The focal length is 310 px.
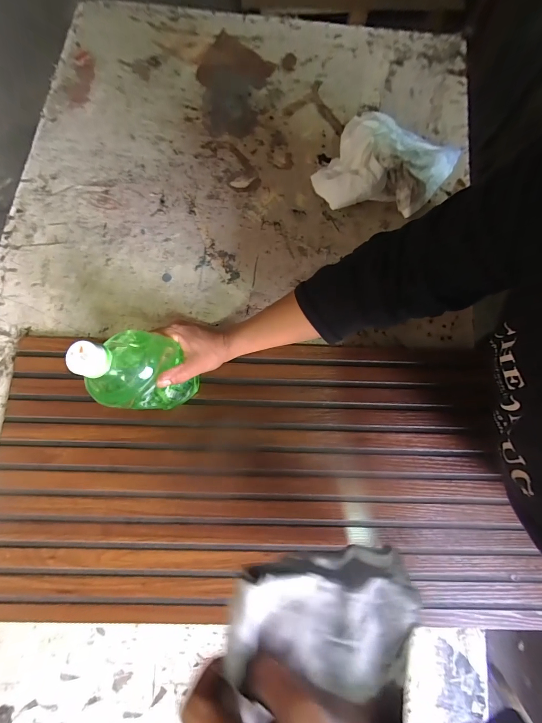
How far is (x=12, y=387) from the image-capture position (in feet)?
1.464

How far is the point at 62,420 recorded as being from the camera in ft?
1.449

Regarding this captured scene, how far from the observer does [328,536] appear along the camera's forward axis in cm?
41.9

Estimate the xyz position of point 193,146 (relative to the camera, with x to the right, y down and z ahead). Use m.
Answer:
(-0.139, -0.388, 0.562)

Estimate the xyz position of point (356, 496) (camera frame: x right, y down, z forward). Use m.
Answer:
(0.119, 0.188, 0.434)

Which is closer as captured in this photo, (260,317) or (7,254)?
(260,317)

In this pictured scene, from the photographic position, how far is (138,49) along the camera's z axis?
23.85 inches

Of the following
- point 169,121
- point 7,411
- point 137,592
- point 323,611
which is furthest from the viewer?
point 169,121

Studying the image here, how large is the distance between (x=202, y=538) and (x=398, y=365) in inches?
14.58

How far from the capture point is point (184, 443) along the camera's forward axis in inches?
17.28

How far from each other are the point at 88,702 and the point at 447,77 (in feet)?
3.906

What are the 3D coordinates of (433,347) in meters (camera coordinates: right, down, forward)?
(0.258, -0.021, 0.495)

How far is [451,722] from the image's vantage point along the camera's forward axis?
1.276 feet

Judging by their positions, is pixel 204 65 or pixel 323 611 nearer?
pixel 323 611

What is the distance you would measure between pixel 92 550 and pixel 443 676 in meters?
0.481

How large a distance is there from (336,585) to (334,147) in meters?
0.672

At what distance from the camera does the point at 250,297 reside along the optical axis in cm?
50.5

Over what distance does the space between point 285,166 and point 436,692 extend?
2.664ft

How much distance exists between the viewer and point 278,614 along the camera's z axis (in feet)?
0.762

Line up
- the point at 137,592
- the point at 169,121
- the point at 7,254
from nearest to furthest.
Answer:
the point at 137,592 < the point at 7,254 < the point at 169,121

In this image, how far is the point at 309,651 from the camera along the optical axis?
233 mm

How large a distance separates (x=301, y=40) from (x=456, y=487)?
88.8 centimetres

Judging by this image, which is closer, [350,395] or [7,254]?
[350,395]
